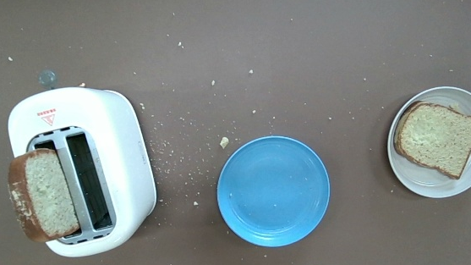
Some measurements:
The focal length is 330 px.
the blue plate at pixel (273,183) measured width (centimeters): 19.7
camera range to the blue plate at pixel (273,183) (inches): 23.1
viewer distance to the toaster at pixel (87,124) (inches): 16.2
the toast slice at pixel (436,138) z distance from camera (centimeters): 57.3
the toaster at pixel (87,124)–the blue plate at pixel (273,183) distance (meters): 0.325
